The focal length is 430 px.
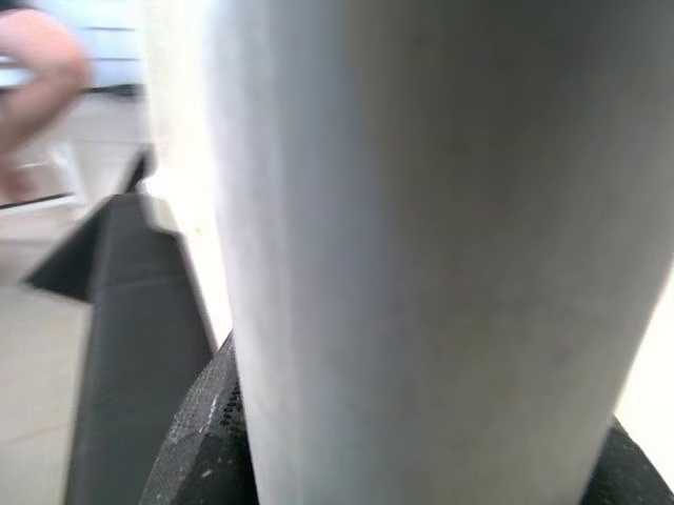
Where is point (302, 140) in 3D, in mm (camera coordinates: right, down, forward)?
(-4, -12, 46)

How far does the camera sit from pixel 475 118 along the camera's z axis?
4.2 cm

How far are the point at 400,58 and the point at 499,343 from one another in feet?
0.114

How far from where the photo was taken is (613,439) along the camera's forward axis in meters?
0.068

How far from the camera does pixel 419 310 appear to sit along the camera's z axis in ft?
0.165

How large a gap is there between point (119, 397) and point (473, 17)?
23.2cm

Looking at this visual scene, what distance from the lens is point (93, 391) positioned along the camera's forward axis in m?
0.216

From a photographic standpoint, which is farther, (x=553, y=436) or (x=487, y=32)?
(x=553, y=436)

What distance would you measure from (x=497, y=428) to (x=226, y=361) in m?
0.043

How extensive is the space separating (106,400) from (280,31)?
22.3 centimetres

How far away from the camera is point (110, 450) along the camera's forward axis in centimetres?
19.0

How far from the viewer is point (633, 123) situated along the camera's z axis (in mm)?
44

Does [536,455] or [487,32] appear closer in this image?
[487,32]

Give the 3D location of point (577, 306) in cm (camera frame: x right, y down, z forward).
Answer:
(2.9, 0.7, 5.1)

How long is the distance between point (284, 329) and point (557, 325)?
34mm

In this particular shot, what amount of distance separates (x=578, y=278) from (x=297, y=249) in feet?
0.109

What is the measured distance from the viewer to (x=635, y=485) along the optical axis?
0.205ft

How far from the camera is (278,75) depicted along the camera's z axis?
0.147 feet

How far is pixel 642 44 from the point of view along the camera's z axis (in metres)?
0.040

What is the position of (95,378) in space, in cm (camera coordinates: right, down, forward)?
(-12.8, 6.9, 22.3)
